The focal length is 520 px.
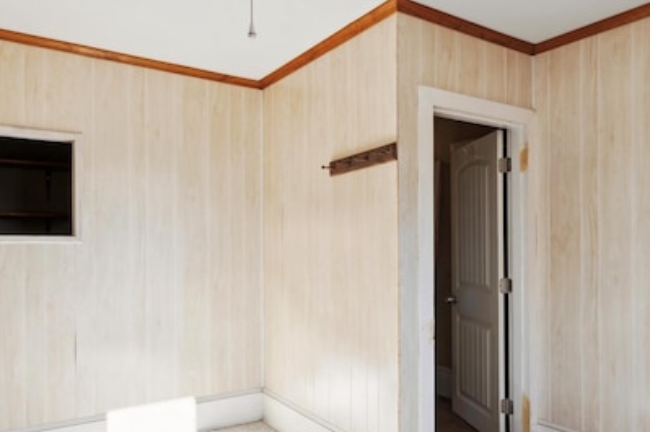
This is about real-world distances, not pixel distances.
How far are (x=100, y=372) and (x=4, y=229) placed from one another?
7.61 ft

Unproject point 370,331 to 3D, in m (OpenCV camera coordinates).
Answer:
(0.27, 0.67, 2.95)

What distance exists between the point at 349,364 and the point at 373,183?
1.11 m

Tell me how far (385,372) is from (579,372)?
4.13ft

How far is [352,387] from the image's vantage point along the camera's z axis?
3064 millimetres

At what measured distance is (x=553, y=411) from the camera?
3.18 m

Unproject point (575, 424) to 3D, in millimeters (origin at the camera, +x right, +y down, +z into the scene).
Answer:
(1548, 1285, 3048)

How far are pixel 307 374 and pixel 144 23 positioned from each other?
2.45 metres

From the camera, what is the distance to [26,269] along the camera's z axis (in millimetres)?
3325

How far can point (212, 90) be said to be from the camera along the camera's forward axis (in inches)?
161

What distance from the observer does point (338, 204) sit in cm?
331

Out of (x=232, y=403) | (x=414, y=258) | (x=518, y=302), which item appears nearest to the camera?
(x=414, y=258)

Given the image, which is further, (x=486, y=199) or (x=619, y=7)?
(x=486, y=199)

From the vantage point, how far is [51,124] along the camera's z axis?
348cm

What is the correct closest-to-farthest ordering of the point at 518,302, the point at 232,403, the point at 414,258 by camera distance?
the point at 414,258
the point at 518,302
the point at 232,403

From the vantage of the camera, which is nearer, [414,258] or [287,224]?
[414,258]

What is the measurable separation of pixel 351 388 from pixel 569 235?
1.66m

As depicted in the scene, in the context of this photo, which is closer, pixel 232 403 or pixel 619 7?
pixel 619 7

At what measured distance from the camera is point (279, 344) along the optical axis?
12.9 ft

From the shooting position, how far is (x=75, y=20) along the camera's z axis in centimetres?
317

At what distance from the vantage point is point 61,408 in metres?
3.35

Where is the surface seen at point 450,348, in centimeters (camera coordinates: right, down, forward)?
(117, 123, 468)

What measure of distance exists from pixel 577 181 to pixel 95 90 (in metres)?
3.20
